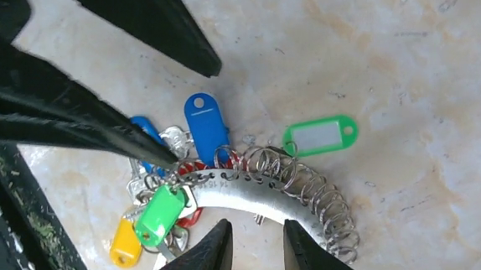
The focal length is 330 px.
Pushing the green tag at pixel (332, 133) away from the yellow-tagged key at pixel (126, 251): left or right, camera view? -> Right
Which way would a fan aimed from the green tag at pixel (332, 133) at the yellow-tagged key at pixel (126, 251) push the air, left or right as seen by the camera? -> Left
